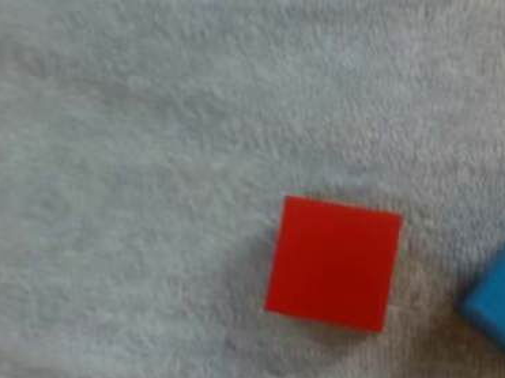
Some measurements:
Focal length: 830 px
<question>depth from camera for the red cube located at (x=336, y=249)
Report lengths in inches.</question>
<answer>About 10.4 in</answer>
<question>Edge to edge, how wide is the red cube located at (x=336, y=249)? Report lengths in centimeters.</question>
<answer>About 3.7 cm</answer>
